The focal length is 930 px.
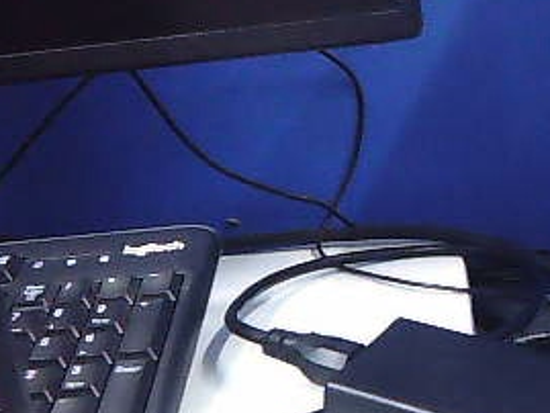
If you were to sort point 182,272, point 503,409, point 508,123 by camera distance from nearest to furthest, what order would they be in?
point 503,409
point 182,272
point 508,123

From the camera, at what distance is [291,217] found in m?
0.603

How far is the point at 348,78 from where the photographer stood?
1.886ft

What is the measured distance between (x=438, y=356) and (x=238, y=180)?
27.4 cm

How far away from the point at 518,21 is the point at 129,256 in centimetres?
26.7

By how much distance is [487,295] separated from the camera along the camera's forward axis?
0.503m

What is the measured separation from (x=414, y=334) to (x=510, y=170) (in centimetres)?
23.9

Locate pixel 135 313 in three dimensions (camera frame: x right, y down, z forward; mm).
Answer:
(-60, 47, 419)

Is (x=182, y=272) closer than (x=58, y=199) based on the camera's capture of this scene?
Yes

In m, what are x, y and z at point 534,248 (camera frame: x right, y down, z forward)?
(0.168, 0.026, 0.588)

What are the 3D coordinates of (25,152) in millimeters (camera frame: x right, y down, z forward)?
(-152, -32, 615)

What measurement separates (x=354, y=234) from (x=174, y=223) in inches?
4.72

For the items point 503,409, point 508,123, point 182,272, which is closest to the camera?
point 503,409

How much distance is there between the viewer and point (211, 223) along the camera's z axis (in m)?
0.613

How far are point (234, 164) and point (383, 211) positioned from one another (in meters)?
0.098

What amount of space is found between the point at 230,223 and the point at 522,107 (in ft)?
0.656

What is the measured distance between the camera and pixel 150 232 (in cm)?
47.6

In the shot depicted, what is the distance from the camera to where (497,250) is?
54.5 centimetres

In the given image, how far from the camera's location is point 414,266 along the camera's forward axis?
1.698 ft

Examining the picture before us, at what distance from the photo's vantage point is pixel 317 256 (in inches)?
22.04

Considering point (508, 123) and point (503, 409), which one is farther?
point (508, 123)

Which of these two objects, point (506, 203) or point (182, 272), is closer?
point (182, 272)

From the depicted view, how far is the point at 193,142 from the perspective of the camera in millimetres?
598
